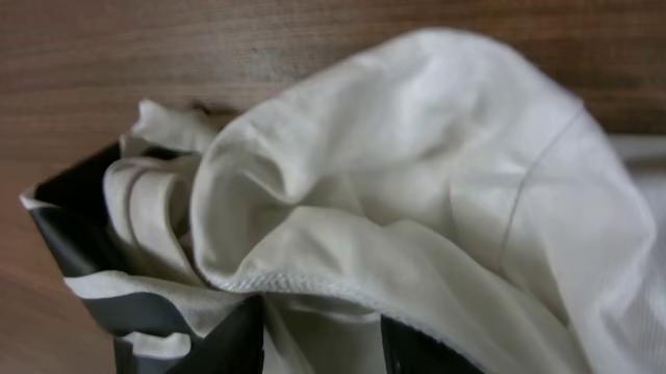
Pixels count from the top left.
### Work out how much the end effector should move sideways and vertically to point at the garment at pixel [414, 195].
right 2.8 cm / up 2.2 cm

### Along the gripper's forward direction, how far do the fingertips have left to the garment at pixel [414, 195]?
2.7 cm

